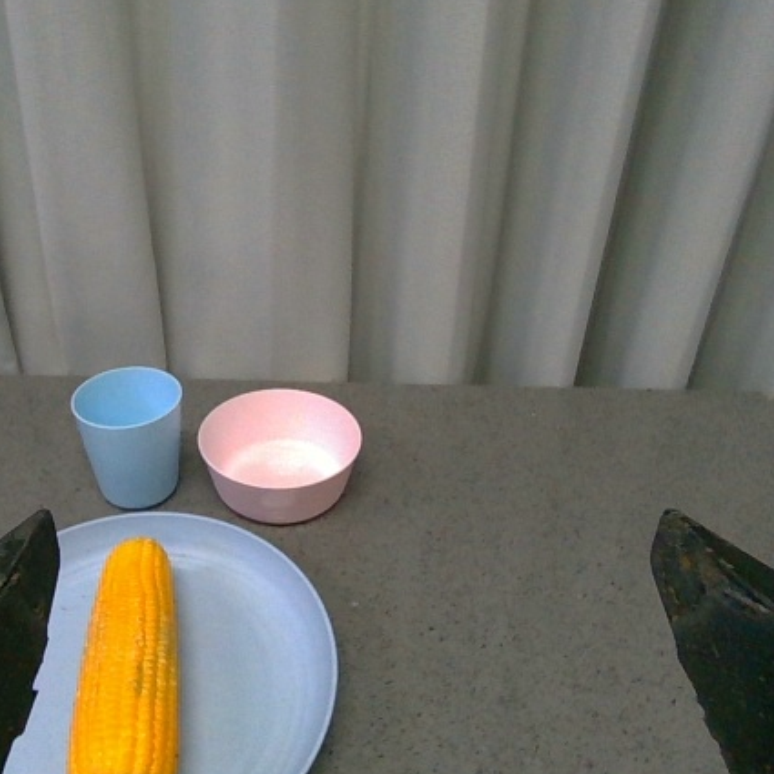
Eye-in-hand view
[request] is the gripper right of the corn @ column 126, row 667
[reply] Yes
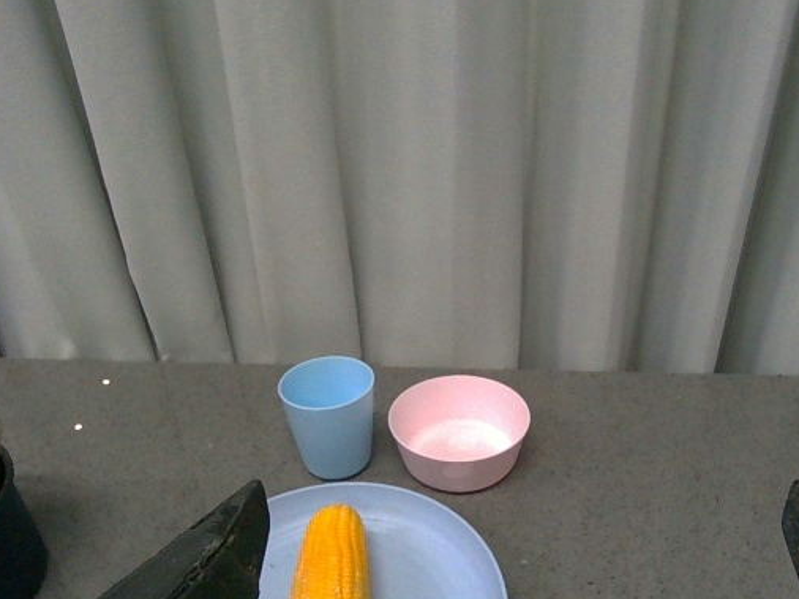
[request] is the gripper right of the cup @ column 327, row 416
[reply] Yes
